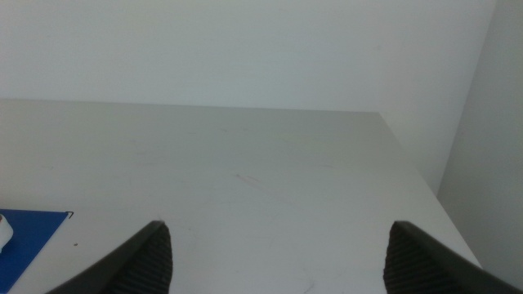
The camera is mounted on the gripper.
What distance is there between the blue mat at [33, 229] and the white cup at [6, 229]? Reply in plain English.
About 3.3 cm apart.
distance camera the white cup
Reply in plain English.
About 32.5 cm.
